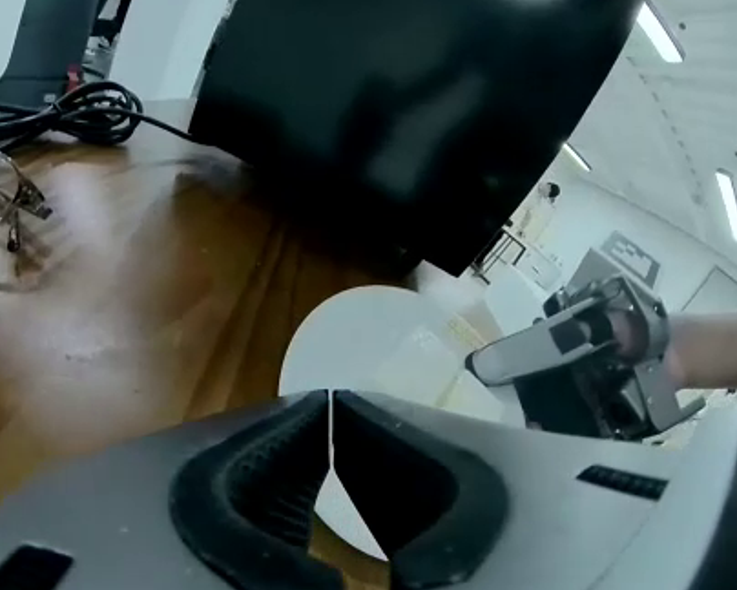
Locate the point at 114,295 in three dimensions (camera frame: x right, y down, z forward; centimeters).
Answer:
(-12.3, 0.4, 10.2)

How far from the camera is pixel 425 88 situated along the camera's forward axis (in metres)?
0.202

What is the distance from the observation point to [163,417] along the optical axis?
0.087m

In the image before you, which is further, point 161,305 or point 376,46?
point 376,46

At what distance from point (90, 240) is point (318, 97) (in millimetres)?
214

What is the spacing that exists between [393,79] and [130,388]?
28.1cm

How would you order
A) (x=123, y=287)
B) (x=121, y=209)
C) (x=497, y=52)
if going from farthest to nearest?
(x=497, y=52), (x=121, y=209), (x=123, y=287)

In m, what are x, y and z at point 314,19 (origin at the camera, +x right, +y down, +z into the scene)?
(-0.040, -0.237, 0.165)

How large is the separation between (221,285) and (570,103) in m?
0.332

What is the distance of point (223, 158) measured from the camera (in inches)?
10.91

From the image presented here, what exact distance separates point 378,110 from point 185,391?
254mm

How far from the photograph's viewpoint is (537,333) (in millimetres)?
167

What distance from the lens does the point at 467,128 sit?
0.723ft

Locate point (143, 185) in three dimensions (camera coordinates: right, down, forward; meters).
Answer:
(-0.178, -0.084, 0.164)

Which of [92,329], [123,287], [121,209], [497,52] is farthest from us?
[497,52]

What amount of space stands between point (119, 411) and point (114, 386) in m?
0.011

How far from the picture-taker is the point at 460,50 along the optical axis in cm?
18.0

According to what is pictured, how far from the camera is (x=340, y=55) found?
0.186 meters

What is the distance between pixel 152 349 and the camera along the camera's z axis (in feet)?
0.330

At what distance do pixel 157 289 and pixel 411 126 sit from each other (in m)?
0.239

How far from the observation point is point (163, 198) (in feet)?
0.555

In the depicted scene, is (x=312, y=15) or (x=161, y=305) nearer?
(x=161, y=305)

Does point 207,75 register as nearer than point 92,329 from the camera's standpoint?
No
